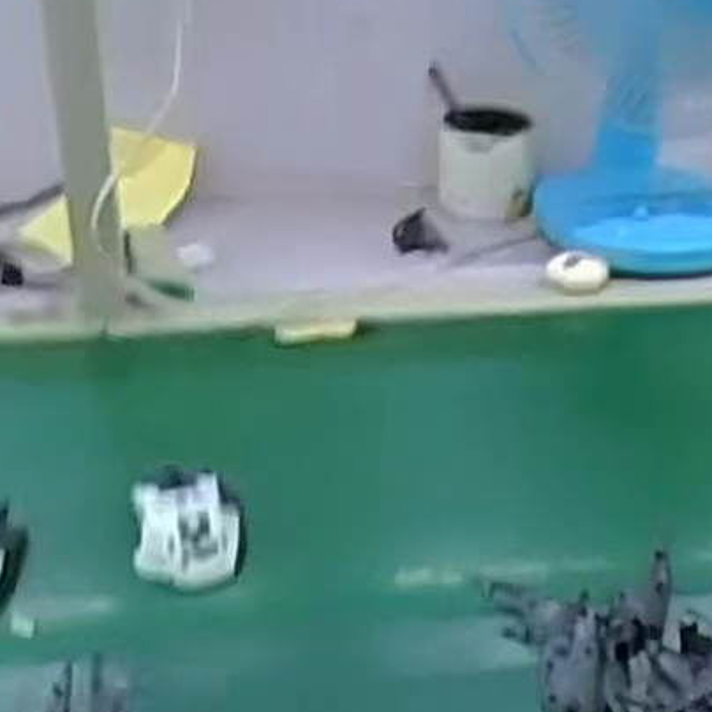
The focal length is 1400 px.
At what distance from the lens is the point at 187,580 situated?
89.8 cm

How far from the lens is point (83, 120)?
1.17 metres

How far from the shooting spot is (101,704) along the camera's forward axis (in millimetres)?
783

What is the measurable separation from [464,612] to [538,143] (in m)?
0.69

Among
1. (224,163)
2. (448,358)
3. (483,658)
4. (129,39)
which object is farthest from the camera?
(224,163)

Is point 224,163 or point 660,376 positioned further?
point 224,163

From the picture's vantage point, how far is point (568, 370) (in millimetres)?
1185

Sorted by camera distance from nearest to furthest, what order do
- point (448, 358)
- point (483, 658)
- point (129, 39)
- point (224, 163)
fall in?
point (483, 658) < point (448, 358) < point (129, 39) < point (224, 163)

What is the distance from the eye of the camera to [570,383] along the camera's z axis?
1.19 metres

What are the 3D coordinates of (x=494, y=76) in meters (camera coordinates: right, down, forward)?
(0.137, -0.276, 1.382)

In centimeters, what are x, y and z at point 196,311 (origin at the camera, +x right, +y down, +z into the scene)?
(-12.9, -3.7, 117.0)

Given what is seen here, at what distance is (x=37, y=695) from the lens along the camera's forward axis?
2.555 ft

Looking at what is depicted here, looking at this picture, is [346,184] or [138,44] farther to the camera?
[346,184]

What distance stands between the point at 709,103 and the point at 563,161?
205mm

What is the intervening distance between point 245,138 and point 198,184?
72 millimetres

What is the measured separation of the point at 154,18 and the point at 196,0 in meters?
0.04

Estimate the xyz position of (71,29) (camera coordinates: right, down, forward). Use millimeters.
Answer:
(-221, -257, 1132)

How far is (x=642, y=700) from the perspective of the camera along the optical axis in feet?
2.48

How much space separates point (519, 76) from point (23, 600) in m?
0.74

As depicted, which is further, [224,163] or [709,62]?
[224,163]

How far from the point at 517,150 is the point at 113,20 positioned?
40.7 centimetres

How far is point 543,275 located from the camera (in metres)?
1.27

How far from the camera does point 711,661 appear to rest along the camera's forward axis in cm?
78.0
